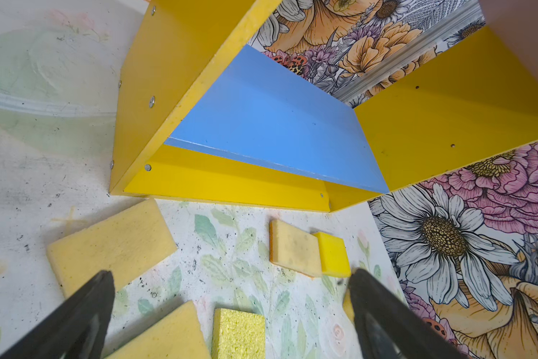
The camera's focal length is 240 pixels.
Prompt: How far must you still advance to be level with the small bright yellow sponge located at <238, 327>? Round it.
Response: About 12 cm

